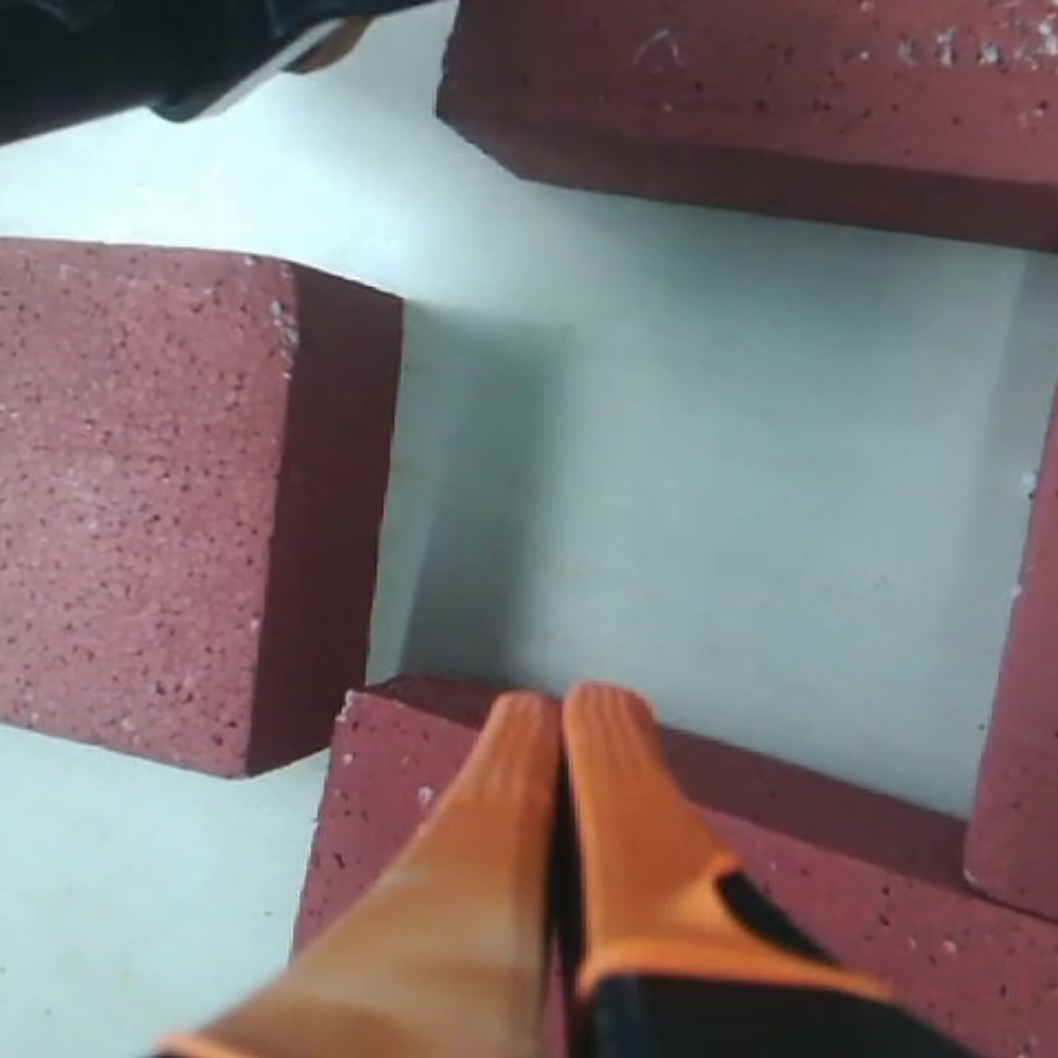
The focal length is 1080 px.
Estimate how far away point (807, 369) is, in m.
0.249
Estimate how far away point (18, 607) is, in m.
0.266
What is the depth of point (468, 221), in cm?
28.1
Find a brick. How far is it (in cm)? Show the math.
Pixel: (131, 441)
Edge pixels: (105, 744), (138, 249)
Apparent size = √((138 - 105)² + (744 - 249)²) = 496 px
Physical size ≈ 11.6 cm
Distance from the camera = focal length · physical size / apparent size = 1080 · 11.6 / 496 = 25.3 cm
